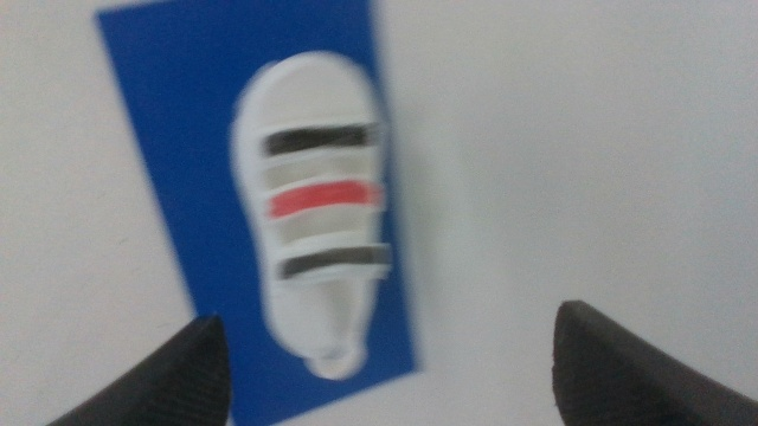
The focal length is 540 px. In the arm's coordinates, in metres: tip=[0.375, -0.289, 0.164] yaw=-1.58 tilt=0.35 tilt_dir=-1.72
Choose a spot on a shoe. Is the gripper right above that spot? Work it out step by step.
Shoe: at (315, 202)
Where the gripper would land: (306, 209)
Gap right in the image ~ 0.004 m
Gap up in the image ~ 0.002 m
Image right, in the arm's axes = (cos(yaw), sin(yaw)) = (cos(-1.58), sin(-1.58)) = (-0.009, -1.000)
Image up, in the arm's axes = (-sin(yaw), cos(yaw)) = (1.000, -0.009)
Move = gap right * image right + gap up * image up = 0.004 * (-0.009, -1.000) + 0.002 * (1.000, -0.009) = (0.002, -0.004) m
Target = tip + move = (0.375, -0.289) + (0.002, -0.004) = (0.377, -0.293) m
Distance to move = sqrt(0.002**2 + (-0.004)**2) = 0.004 m
Lined up (within 0.02 m)? 0.004 < 0.02, so yes
